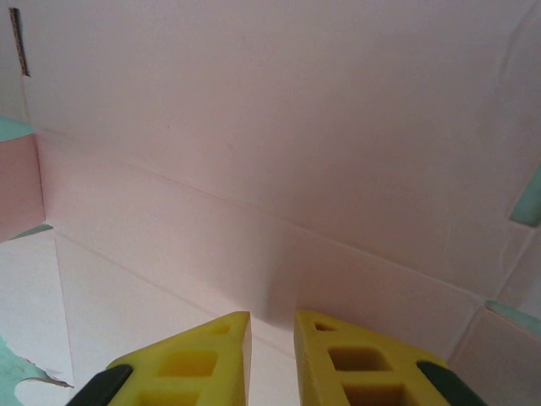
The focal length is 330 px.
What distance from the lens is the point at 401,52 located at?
0.063 m

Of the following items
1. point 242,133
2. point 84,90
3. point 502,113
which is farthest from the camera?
point 84,90

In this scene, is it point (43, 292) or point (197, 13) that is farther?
point (43, 292)

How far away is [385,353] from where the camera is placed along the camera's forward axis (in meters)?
0.067

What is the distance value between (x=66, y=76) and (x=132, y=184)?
40 mm

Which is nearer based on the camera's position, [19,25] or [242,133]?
[242,133]

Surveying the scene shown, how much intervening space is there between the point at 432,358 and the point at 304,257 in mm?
36

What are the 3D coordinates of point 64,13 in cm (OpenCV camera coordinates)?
(-6.0, -5.6, 9.7)

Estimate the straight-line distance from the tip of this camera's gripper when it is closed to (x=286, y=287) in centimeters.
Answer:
1.2

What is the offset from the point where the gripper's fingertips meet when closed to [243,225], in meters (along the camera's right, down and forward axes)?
(-0.008, -0.029, 0.001)

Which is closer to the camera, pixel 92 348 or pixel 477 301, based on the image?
pixel 477 301

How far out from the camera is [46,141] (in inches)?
4.77

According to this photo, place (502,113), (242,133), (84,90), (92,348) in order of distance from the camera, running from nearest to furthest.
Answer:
(502,113) < (242,133) < (84,90) < (92,348)

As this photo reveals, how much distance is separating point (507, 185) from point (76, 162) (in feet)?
0.414

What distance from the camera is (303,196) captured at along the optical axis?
0.082 meters

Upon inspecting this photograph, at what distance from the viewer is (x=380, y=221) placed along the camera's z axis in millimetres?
76

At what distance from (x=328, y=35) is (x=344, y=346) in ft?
0.213

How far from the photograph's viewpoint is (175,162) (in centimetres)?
9.7

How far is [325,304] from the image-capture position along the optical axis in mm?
90

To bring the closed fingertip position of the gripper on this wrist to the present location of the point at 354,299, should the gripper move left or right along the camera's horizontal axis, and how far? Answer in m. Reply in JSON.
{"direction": "right", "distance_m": 0.021}

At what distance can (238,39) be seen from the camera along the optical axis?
77 mm

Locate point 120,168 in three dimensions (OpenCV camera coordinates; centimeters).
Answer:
(-4.8, -1.2, 10.8)

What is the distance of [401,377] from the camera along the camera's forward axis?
0.058m

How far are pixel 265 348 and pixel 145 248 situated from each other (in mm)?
53

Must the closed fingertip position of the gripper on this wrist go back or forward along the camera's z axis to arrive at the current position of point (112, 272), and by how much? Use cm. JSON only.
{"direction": "forward", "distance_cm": 3.6}

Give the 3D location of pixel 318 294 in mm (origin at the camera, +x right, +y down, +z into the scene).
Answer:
(14, 24, 90)

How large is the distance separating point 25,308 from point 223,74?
0.174 meters
